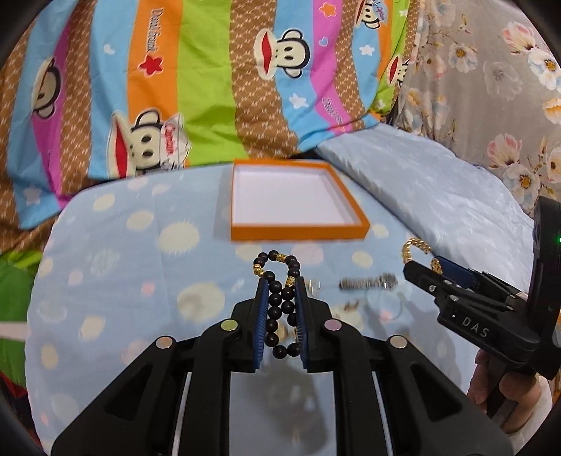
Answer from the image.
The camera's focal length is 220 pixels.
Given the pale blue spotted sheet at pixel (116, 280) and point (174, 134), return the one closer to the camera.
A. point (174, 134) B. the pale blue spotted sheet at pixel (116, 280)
B. the pale blue spotted sheet at pixel (116, 280)
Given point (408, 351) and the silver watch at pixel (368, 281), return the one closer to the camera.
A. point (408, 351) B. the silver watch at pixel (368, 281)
A. point (408, 351)
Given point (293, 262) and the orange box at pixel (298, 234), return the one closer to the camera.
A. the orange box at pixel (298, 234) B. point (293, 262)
B. point (293, 262)
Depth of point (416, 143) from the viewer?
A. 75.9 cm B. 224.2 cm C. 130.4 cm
A. 75.9 cm
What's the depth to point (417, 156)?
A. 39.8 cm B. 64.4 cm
B. 64.4 cm
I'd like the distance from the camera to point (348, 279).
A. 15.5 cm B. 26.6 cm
B. 26.6 cm
